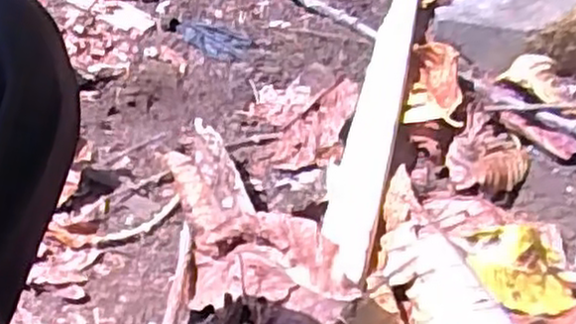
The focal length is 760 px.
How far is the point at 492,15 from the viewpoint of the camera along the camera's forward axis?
97.2cm

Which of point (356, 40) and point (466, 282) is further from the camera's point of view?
point (356, 40)

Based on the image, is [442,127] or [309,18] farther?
[309,18]

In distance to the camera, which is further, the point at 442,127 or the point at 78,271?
the point at 442,127

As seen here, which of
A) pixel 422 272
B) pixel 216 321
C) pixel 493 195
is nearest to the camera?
pixel 216 321

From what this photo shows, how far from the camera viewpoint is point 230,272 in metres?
0.664

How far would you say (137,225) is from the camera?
0.791m

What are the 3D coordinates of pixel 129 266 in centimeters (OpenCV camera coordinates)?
(-16.1, 10.6, 75.9)

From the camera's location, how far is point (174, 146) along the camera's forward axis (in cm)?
86.4

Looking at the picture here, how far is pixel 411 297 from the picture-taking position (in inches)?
28.11

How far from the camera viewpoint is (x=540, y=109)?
0.883m

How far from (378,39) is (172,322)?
476mm

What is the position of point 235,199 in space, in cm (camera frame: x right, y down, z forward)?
(-5.2, 3.7, 74.6)

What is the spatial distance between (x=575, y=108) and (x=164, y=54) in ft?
1.628

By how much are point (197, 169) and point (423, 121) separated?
26.3 centimetres

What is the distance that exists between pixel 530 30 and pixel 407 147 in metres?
0.202

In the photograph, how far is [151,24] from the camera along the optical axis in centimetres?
103.3

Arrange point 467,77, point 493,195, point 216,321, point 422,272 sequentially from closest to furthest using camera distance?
point 216,321 < point 422,272 < point 493,195 < point 467,77

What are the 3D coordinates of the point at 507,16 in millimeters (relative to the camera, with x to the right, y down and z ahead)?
(265, -179, 967)

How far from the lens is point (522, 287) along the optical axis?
72.8cm

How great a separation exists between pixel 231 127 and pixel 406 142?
199 millimetres

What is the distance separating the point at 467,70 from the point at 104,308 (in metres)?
0.528

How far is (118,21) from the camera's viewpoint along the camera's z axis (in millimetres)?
1034
